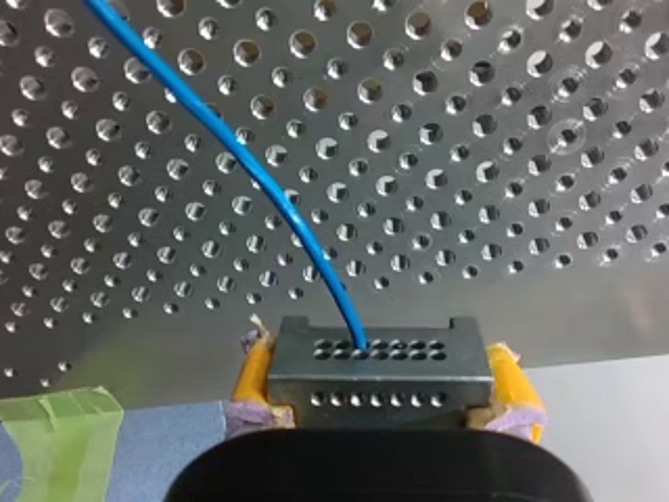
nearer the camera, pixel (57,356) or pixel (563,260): pixel (563,260)
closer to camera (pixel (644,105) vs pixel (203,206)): pixel (644,105)
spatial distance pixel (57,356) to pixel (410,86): 22.3 cm
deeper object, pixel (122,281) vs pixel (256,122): pixel (122,281)
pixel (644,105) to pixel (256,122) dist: 14.4 cm
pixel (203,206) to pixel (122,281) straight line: 5.9 cm
